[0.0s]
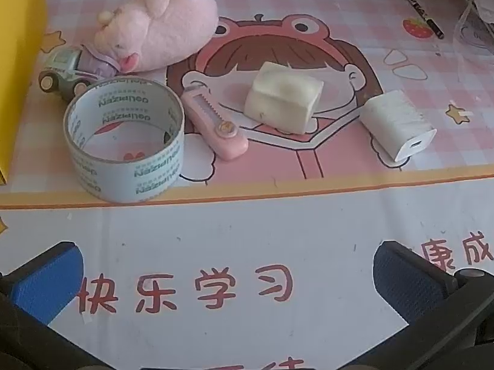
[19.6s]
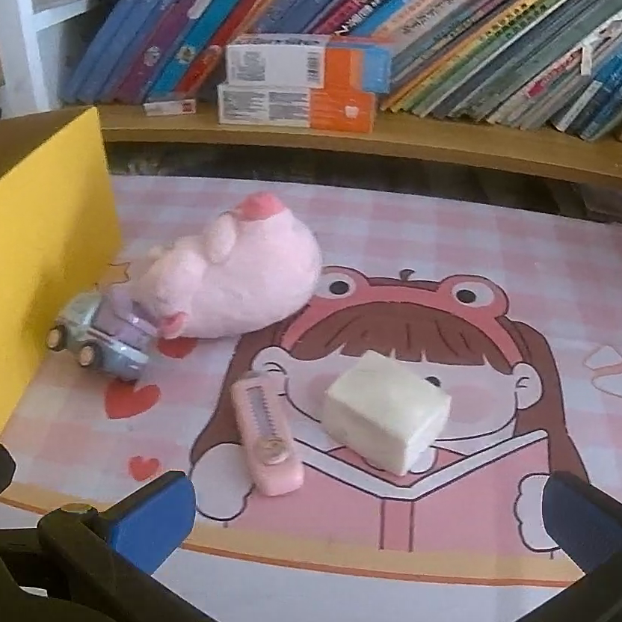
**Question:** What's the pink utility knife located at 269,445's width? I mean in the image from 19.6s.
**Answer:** 1.0 inches

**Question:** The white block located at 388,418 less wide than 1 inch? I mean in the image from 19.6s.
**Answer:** no

